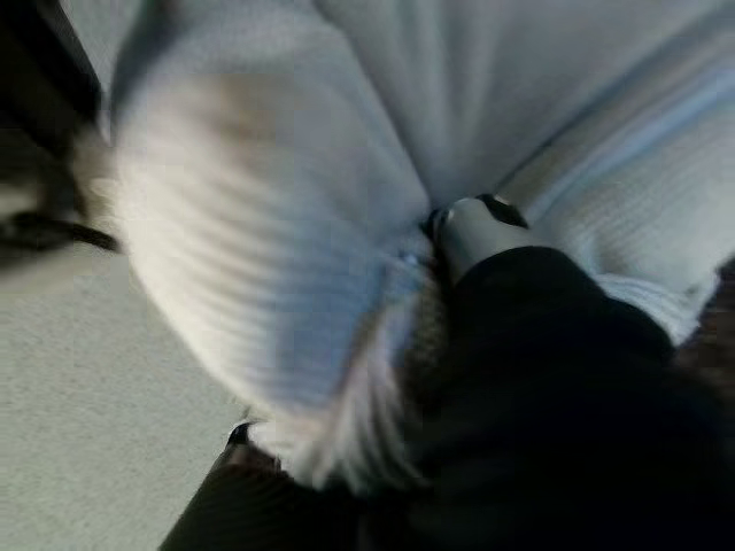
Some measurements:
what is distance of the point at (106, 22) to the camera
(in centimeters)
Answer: 29.3
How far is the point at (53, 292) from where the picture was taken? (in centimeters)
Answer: 30.0
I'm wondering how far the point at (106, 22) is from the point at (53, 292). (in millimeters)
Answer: 233
